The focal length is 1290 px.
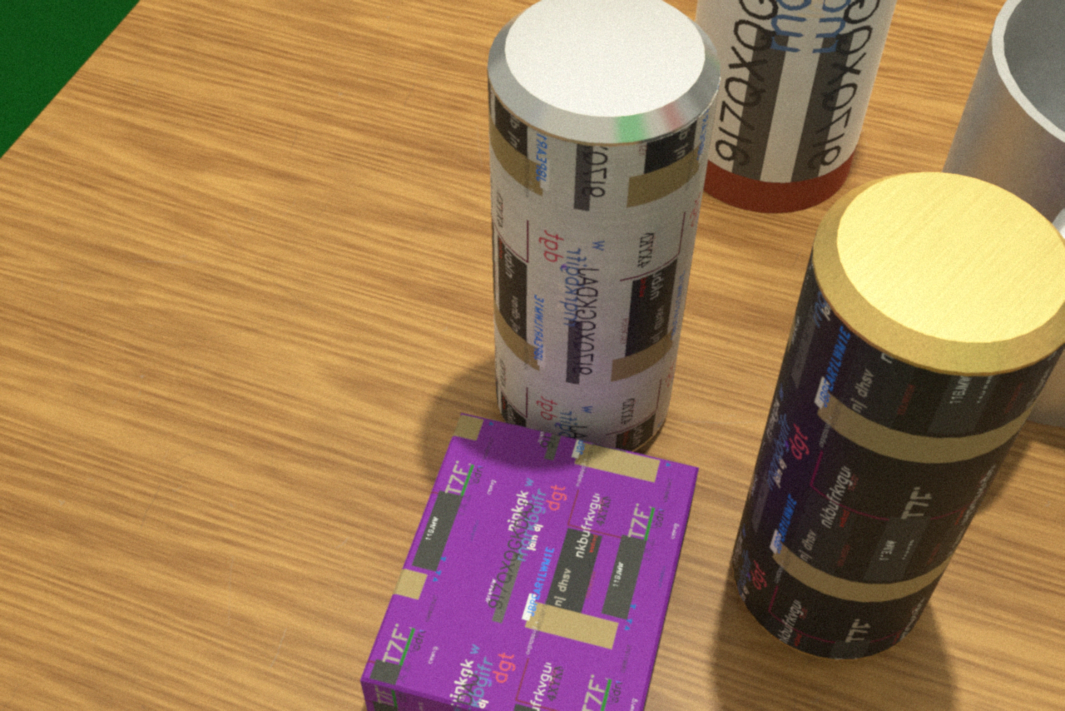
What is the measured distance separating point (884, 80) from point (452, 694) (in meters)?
0.299

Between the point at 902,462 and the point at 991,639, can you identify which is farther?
the point at 991,639

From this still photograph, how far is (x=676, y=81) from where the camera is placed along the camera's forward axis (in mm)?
284

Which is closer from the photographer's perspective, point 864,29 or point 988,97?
point 988,97

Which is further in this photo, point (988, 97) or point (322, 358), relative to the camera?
point (322, 358)

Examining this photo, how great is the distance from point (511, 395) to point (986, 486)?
0.448 ft

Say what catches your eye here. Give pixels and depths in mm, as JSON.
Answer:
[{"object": "can", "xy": [595, 210], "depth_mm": 294}]

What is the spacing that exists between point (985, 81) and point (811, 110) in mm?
70

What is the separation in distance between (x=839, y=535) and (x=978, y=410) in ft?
0.182

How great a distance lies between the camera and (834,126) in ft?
1.372

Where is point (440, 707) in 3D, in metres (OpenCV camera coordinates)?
(-0.022, 0.085, 0.312)

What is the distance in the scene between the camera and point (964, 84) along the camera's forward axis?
1.600 feet

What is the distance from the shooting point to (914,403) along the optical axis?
0.251m

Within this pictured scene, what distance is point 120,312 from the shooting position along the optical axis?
41.7cm

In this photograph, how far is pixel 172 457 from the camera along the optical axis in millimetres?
383

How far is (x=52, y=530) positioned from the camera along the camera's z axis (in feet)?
1.205

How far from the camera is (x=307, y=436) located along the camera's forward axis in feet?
1.271

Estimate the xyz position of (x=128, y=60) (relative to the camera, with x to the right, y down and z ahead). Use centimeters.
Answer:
(-15.4, -11.3, 49.3)
